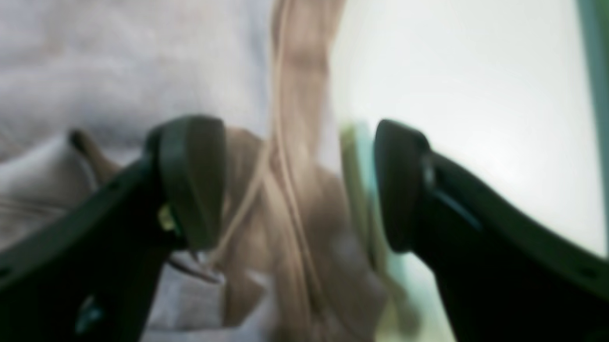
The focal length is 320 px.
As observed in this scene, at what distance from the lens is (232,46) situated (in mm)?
110

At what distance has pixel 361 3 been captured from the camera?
107 mm

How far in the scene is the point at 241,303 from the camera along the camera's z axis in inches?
4.24

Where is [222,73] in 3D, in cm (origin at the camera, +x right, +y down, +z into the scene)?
(-2.9, -3.4, 11.1)

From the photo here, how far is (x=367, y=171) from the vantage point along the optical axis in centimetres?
10.7

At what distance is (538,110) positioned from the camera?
4.00 inches

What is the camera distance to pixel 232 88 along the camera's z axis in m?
0.110

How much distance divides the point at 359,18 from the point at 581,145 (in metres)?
0.081

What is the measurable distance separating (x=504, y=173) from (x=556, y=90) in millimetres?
31

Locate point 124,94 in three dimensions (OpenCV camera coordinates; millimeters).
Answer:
(-66, -28, 115)

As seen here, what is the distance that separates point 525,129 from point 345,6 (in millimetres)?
71

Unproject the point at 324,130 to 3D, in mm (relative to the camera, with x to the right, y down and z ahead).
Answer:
(7, -14, 108)

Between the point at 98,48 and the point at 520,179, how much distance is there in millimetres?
154

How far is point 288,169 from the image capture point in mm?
106

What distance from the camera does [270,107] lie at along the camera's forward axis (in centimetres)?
10.7

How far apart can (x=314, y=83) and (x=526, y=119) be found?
0.226ft

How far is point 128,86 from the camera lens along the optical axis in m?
0.115

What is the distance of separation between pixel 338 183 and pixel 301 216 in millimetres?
17
